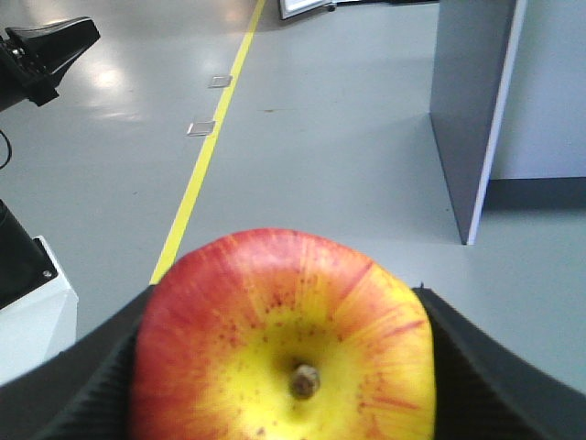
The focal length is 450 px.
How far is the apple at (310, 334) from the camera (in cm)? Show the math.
Physical size ~ 5.9 cm
Edge pixels: (137, 334), (430, 334)
Apparent size = 430 - 137 = 293 px
Depth = focal length * physical size / apparent size = 450 * 5.9 / 293 = 9.1 cm
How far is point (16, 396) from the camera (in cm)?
7.4
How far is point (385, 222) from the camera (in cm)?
157.9
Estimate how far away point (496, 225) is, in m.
1.51
